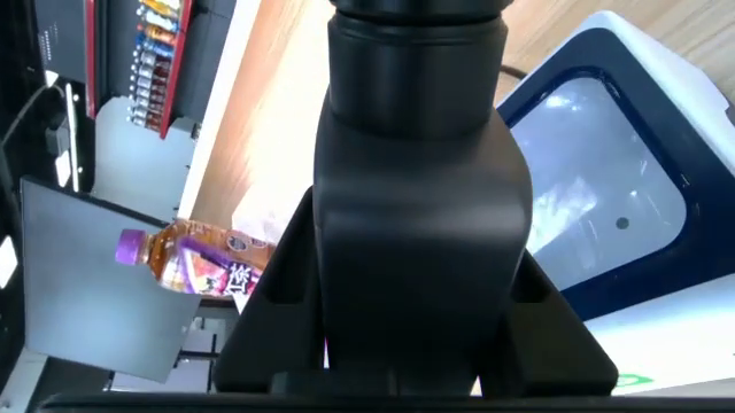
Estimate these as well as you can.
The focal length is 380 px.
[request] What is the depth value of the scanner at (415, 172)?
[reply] Maybe 61 mm.
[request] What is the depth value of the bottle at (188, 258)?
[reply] Maybe 317 mm.
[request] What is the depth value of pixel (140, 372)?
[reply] Maybe 823 mm.
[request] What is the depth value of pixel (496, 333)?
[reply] Maybe 81 mm.
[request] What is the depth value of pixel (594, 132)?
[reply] Maybe 129 mm.
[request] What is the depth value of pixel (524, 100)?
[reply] Maybe 155 mm.
